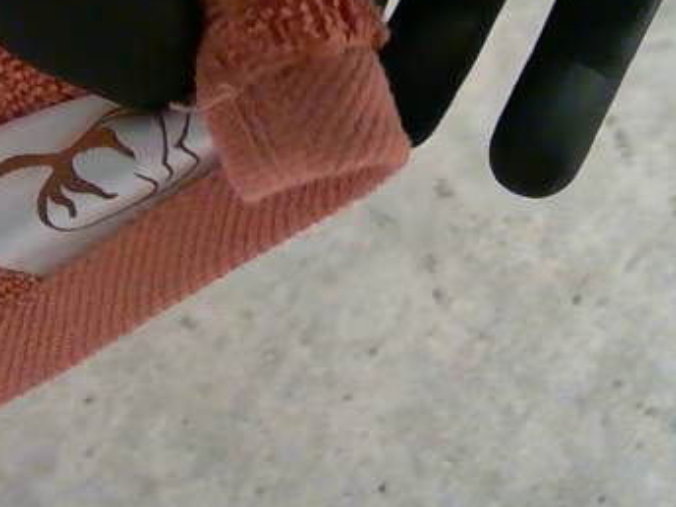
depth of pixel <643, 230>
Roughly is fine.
0.65 metres
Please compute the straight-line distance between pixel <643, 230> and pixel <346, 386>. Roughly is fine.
0.28 metres
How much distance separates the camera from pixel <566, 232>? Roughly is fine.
0.62 metres
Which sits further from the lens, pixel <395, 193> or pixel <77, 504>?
Pixel <395, 193>
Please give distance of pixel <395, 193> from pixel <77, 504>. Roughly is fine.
0.30 metres
